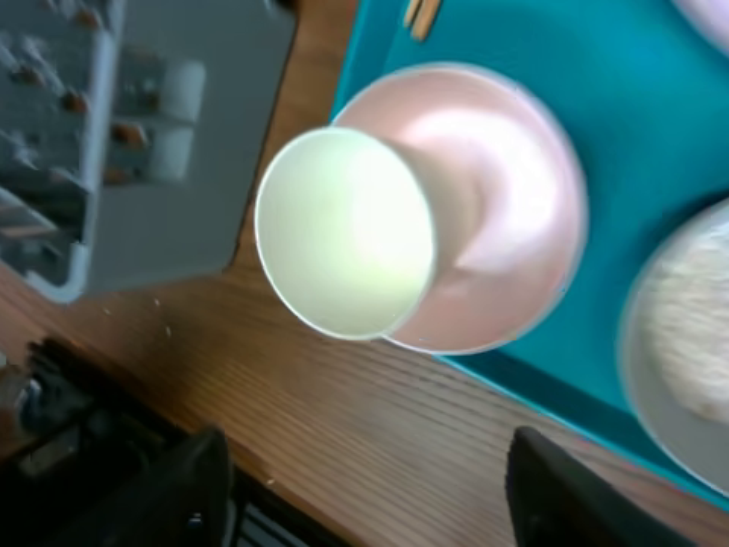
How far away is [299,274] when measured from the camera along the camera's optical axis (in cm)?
19.9

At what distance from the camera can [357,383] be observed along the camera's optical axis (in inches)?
12.18

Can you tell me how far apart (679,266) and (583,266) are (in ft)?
0.128

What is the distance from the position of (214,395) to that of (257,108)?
0.212m

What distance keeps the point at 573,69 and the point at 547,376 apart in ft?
0.483

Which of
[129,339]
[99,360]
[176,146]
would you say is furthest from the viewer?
[99,360]

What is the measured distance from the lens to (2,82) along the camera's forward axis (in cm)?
36.3

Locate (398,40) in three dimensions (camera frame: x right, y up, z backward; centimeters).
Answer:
(1.8, 11.9, -25.0)

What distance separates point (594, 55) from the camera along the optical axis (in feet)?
0.699

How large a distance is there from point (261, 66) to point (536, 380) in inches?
8.79

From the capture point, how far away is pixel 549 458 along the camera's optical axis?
77mm

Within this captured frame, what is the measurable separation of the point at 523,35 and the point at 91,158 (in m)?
0.204

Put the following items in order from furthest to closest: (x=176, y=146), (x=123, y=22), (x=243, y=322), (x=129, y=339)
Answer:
(x=129, y=339)
(x=243, y=322)
(x=176, y=146)
(x=123, y=22)

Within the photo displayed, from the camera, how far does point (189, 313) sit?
0.364 metres

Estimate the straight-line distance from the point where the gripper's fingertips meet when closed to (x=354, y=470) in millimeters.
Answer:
250

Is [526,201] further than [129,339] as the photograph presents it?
No

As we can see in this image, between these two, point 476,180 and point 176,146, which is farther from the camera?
point 176,146

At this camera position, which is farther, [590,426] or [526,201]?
[590,426]

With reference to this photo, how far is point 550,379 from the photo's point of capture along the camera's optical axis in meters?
0.250

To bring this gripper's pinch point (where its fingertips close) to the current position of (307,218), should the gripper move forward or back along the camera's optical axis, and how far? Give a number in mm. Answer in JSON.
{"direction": "forward", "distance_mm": 104}

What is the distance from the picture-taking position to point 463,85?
196 millimetres

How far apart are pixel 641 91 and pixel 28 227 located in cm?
33.5

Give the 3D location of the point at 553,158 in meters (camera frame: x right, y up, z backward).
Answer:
(0.071, 0.043, -0.185)

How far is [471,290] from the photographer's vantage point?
0.748 feet

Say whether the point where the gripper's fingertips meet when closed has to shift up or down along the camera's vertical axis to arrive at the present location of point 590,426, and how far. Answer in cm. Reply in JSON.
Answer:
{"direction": "down", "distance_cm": 3.8}

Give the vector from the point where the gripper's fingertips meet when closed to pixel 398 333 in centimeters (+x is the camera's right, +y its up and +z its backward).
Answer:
(1.6, 0.7, -13.3)

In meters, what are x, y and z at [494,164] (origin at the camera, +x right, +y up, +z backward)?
(0.057, 0.047, -0.214)
